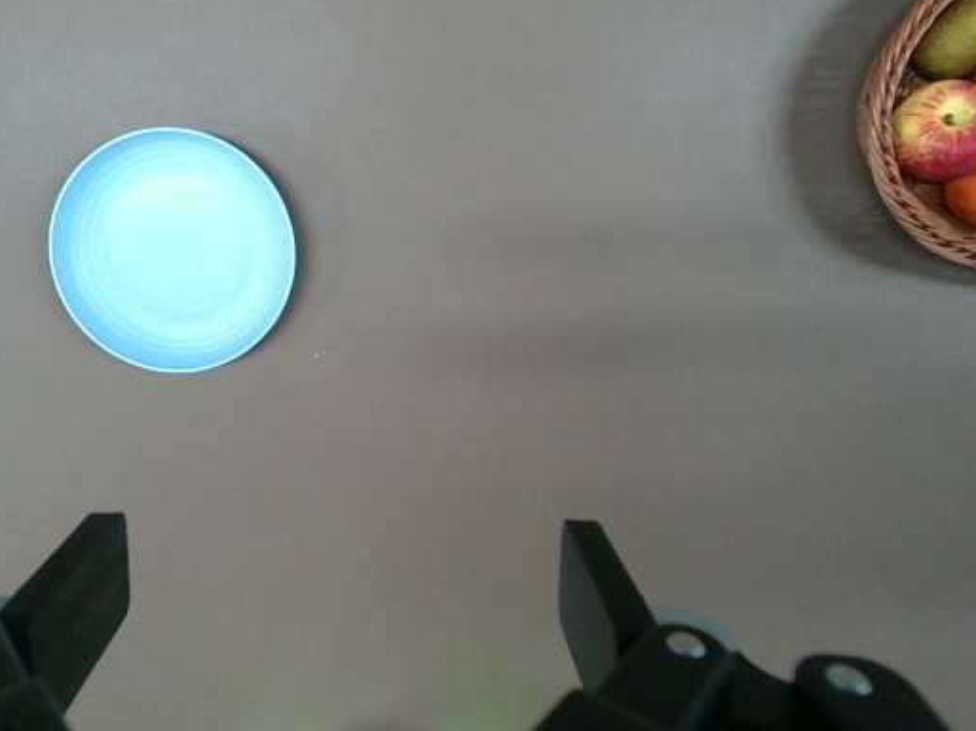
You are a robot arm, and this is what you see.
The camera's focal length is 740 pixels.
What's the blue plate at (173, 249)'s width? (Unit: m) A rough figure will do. 0.20
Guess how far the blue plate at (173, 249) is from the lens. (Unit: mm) 609
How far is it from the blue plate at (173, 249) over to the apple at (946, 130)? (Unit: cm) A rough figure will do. 59
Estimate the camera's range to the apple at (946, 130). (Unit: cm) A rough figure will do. 53
